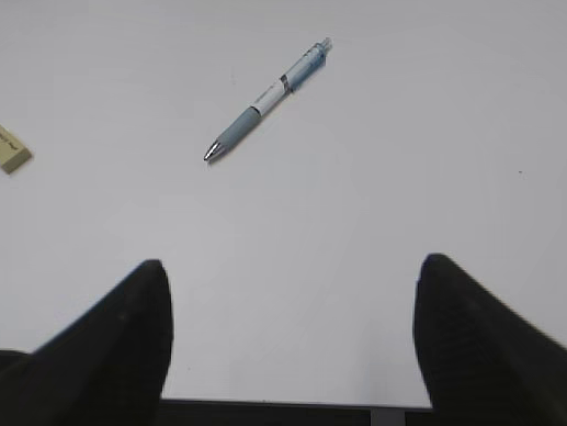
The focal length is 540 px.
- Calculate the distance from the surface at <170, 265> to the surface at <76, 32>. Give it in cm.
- Best guess: 22.5 cm.
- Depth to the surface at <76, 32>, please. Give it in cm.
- It's about 44.2 cm away.
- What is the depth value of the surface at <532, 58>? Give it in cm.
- Around 41.4 cm.
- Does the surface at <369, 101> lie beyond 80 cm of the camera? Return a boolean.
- false
